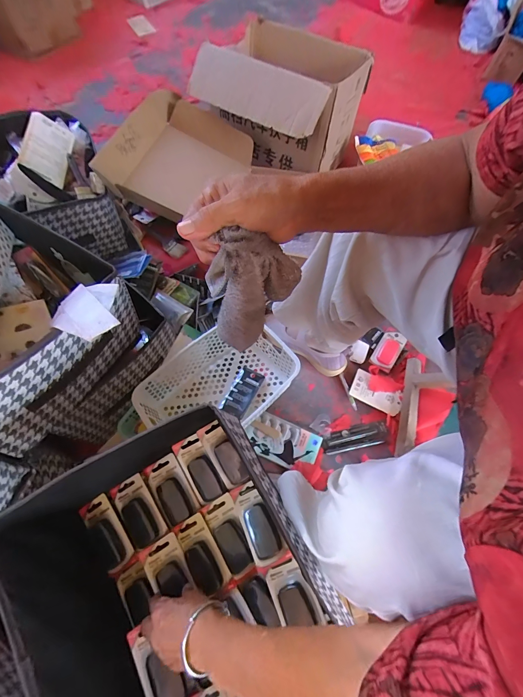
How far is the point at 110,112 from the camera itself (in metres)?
1.102

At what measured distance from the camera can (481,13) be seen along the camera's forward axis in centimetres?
136.0

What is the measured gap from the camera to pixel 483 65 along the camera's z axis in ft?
4.355

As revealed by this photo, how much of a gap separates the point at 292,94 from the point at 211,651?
1026 millimetres

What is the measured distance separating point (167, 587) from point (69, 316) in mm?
402

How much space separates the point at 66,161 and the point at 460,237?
87.2cm

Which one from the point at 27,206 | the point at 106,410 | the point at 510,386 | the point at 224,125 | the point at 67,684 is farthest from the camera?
the point at 224,125

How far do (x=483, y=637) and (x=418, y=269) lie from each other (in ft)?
1.049

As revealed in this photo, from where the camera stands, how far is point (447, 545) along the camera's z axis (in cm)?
21.8

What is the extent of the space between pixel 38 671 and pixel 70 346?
344 millimetres

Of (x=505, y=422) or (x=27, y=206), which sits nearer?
(x=505, y=422)

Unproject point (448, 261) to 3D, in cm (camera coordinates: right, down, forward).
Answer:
(21.0, -9.7, 34.3)

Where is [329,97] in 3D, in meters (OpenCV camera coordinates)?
(0.165, -0.611, 0.744)

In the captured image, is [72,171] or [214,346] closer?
[214,346]

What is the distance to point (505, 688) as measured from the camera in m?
0.135

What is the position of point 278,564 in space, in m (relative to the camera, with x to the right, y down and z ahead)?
(0.023, 0.293, 0.415)

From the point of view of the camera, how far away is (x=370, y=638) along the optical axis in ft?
0.729

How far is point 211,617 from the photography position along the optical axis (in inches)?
12.87

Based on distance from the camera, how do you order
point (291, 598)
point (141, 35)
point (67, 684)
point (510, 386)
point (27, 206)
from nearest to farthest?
point (510, 386) → point (67, 684) → point (291, 598) → point (27, 206) → point (141, 35)

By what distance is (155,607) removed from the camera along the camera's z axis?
36.1 cm

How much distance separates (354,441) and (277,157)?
840 millimetres

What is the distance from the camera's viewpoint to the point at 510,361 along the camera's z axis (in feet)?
0.623

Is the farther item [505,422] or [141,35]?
[141,35]
